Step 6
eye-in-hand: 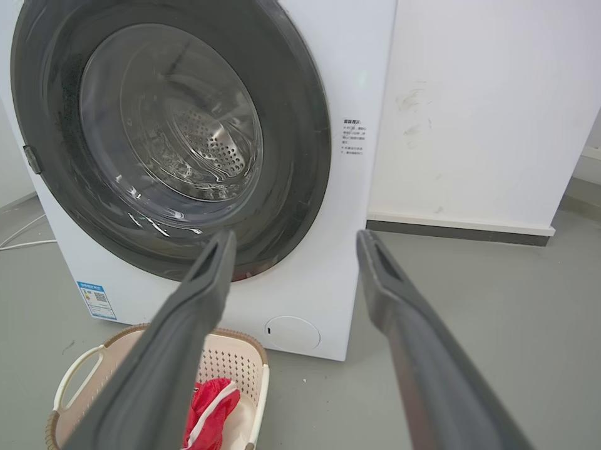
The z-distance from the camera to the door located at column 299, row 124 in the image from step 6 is 383mm.
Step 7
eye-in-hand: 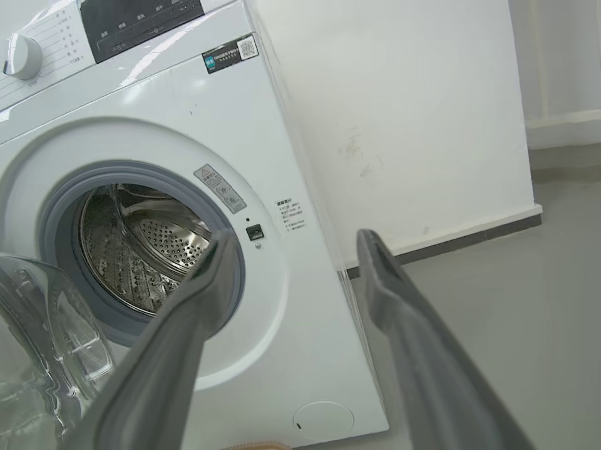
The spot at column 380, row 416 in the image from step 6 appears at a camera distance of 596mm.
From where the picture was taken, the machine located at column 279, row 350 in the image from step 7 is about 532mm away.
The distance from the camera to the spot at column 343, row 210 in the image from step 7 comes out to 1077mm.
